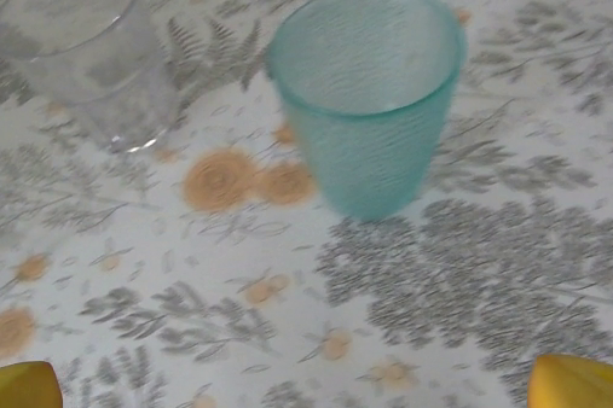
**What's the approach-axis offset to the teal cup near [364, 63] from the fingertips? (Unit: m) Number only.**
0.17

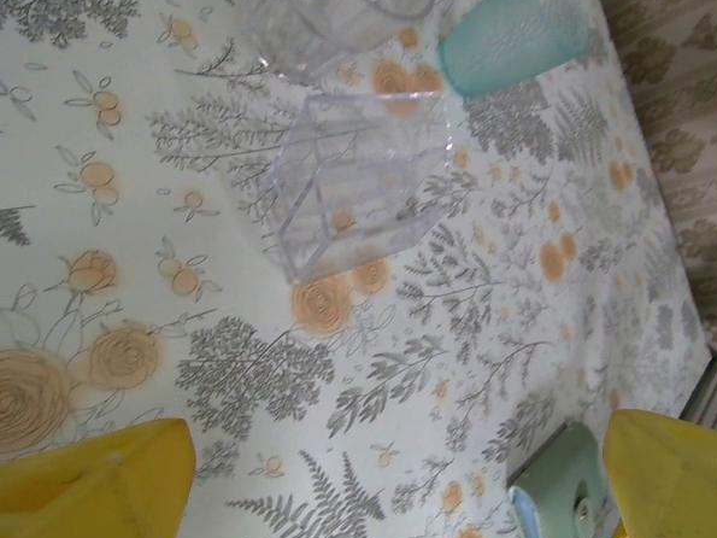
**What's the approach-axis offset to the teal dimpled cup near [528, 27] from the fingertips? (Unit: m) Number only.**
0.29

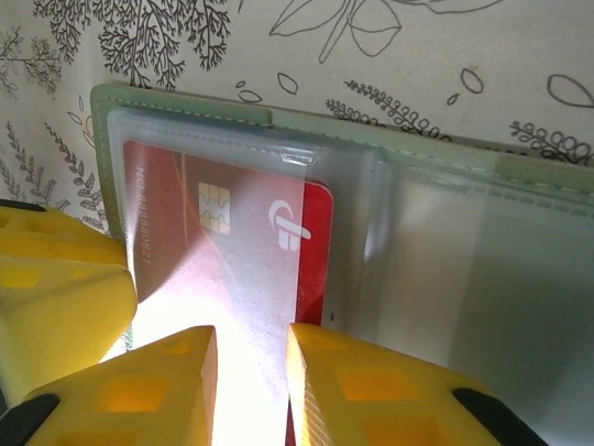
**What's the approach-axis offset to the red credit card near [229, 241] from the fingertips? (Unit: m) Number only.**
0.01

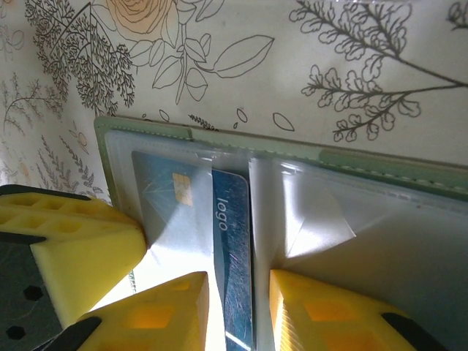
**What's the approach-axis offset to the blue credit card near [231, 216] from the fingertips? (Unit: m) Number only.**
0.01

